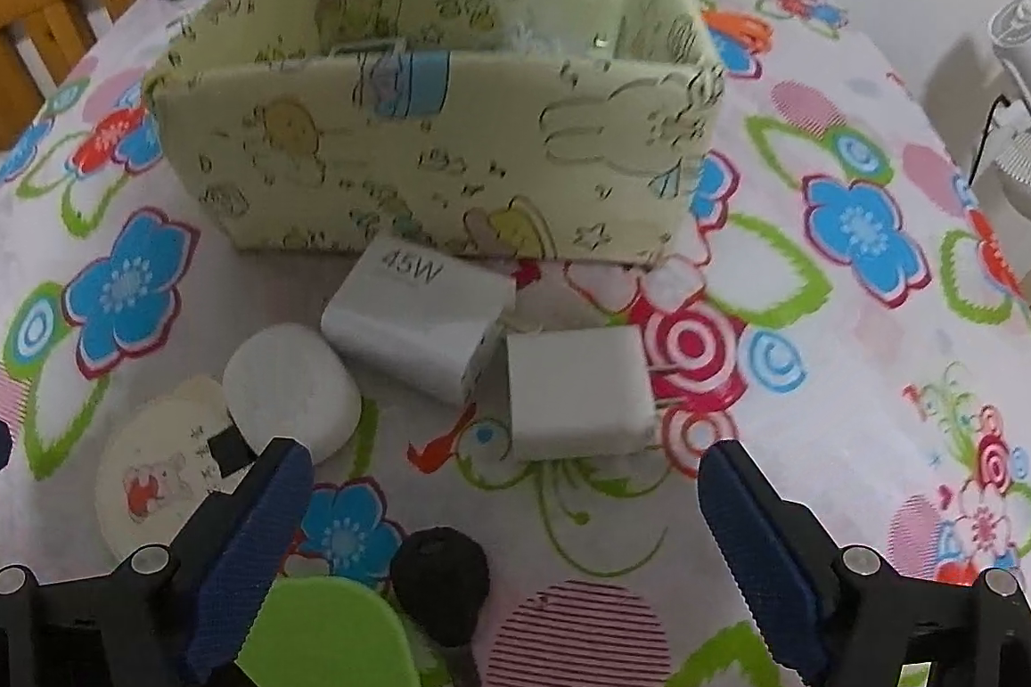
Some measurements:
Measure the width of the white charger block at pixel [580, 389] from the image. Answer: 0.045 meters
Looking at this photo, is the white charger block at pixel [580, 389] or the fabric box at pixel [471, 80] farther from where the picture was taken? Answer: The white charger block
